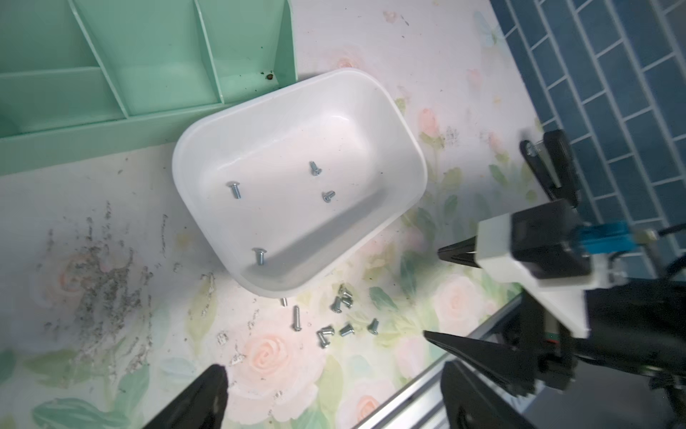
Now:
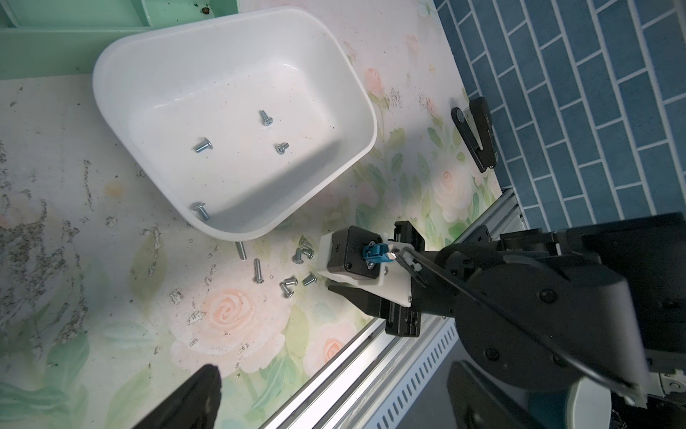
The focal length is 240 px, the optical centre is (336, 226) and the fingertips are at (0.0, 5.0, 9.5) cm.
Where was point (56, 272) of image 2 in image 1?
[133, 310]
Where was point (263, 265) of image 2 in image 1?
[302, 312]
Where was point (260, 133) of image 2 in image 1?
[308, 183]
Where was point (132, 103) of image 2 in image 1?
[201, 167]
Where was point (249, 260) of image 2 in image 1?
[289, 307]
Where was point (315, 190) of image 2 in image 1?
[360, 243]
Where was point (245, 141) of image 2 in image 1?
[294, 192]
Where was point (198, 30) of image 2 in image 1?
[260, 103]
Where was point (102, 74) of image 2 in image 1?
[179, 152]
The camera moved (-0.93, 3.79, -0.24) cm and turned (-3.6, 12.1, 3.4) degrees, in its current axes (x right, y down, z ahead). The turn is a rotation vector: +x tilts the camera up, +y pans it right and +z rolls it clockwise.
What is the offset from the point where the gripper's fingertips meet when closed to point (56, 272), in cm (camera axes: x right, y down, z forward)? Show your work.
Match in image 1: (133, 310)
Lens distortion: small
With the camera's turn undone = (133, 310) rotated by (3.6, -12.1, -3.4) degrees = (39, 327)
Shift in y = 327 - 272 = 55 px
Pixels from centre = 327 - 226 = 101 px
Depth = (focal length * move down - pixels from centre * move ahead) / shift = (240 * 3.79 - 101 * (-0.24)) / 55 = (909.6 - (-24.24)) / 55 = 933.84 / 55 = 17.0 cm
Right of the camera ~ -19.9 cm
Down from the camera ~ 2.9 cm
Offset = (right, down, depth) - fingertips = (-19.9, 2.9, 17.0) - (0.0, 5.0, 9.5) = (-19.9, -2.1, 7.5) cm
Would closing now pinch that exact spot? no
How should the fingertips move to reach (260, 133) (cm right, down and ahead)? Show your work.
Match in image 1: (308, 183)
Lens distortion: small, but non-square pixels can throw off triangulation
Depth ~ 28.0 cm
Right of the camera ~ -8.9 cm
Down from the camera ~ -10.2 cm
Offset = (right, down, depth) - fingertips = (-8.9, -10.2, 28.0) - (0.0, 5.0, 9.5) = (-8.9, -15.2, 18.5) cm
Would closing now pinch that exact spot? no
